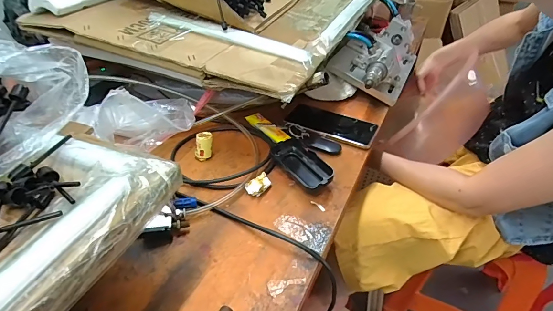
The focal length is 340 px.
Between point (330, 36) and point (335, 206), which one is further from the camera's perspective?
point (330, 36)

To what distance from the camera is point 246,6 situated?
63.1 centimetres

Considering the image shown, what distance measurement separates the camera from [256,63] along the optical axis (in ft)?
1.78

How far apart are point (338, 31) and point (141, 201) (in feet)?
1.60

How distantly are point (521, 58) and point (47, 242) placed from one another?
0.71m

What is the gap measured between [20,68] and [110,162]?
0.12 m

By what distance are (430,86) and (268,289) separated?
81.7 cm

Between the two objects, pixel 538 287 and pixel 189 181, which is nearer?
pixel 189 181

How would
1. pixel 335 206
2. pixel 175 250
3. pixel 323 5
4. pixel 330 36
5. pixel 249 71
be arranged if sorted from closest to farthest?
pixel 175 250 < pixel 335 206 < pixel 249 71 < pixel 330 36 < pixel 323 5

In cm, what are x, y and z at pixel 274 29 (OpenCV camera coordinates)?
(-0.3, -24.5, 65.9)

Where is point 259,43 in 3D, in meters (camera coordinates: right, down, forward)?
(-0.029, -0.195, 0.586)

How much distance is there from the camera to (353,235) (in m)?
0.58

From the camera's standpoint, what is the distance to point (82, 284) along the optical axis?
0.25 meters

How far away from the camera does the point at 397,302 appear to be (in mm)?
1037

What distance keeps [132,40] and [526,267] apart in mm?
931

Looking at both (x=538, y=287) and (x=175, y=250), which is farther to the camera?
(x=538, y=287)

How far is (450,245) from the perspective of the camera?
1.896 ft

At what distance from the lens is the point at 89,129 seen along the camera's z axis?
423 mm

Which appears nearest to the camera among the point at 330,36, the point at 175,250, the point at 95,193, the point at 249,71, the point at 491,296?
the point at 95,193

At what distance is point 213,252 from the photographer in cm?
41.2

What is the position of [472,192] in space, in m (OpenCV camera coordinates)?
(0.314, 0.059, 0.541)

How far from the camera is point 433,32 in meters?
1.90

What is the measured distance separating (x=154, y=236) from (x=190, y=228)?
45 mm
